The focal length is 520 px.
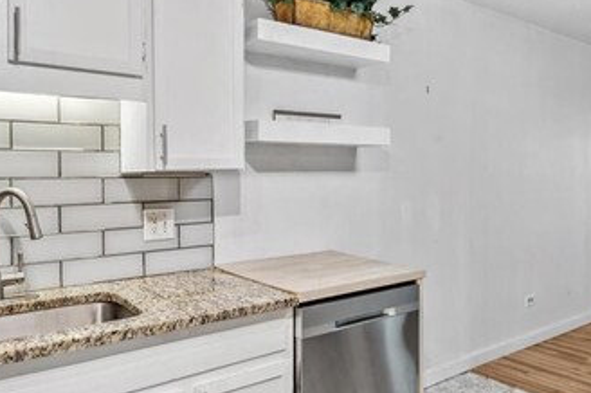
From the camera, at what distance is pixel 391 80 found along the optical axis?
300 cm

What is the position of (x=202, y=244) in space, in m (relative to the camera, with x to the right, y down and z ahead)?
(-0.40, 0.20, 2.30)

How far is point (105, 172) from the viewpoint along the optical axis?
204 cm

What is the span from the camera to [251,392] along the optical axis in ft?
5.72

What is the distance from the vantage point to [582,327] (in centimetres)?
429

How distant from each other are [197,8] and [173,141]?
1.63ft

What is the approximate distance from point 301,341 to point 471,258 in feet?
6.51

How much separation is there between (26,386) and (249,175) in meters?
1.31

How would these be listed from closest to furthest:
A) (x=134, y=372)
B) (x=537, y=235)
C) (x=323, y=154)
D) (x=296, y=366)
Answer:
(x=134, y=372), (x=296, y=366), (x=323, y=154), (x=537, y=235)

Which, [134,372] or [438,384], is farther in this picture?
[438,384]

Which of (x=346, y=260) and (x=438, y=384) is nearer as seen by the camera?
(x=346, y=260)

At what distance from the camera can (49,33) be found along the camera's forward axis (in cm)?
164

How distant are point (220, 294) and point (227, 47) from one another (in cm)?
92

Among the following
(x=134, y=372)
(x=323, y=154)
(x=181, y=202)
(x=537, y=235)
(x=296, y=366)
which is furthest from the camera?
(x=537, y=235)

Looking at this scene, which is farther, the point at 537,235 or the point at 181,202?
the point at 537,235

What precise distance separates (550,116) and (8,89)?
3.74m

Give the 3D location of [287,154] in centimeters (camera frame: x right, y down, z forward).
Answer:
(-3, -21, 258)

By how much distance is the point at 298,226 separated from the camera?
2.63 meters

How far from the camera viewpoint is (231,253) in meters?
2.41

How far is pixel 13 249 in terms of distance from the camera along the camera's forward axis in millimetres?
1866

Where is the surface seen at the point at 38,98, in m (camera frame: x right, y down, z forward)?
(-0.90, -0.35, 1.90)

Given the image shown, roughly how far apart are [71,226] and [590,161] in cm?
418

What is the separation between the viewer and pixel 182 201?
2.23m
